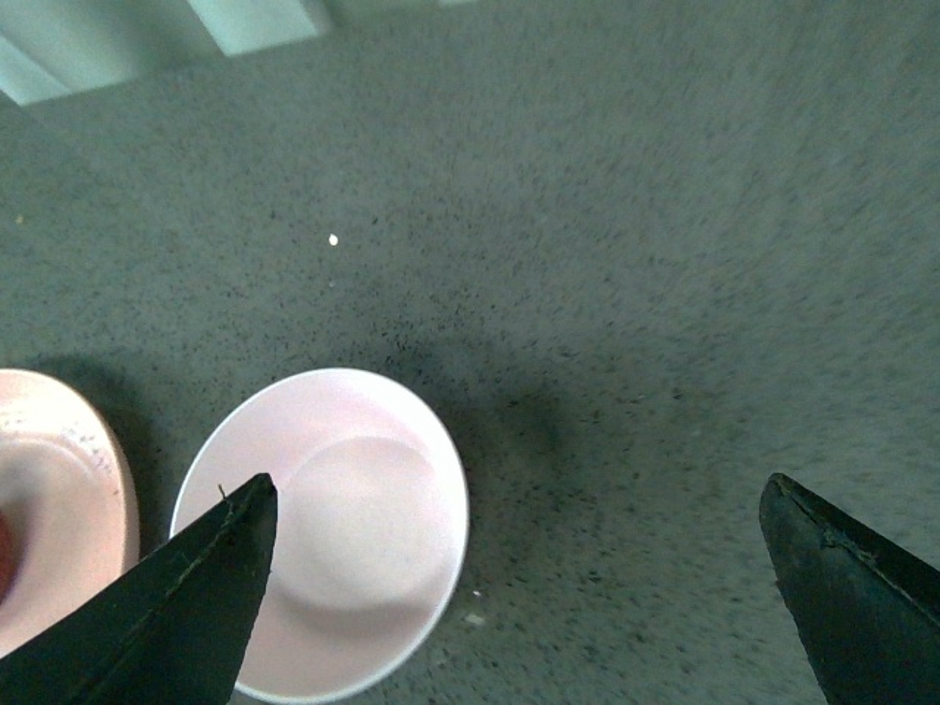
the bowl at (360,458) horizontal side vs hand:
left
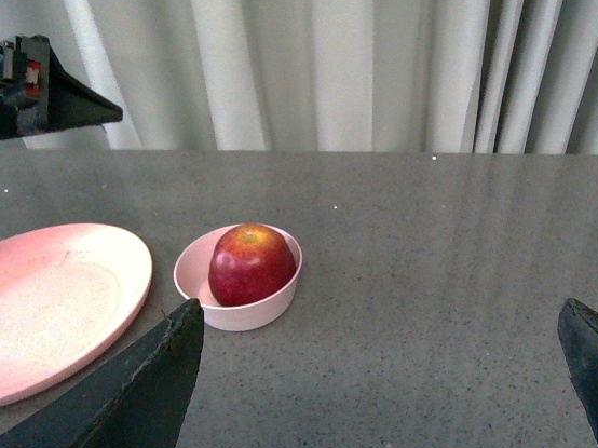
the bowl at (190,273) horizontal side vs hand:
left
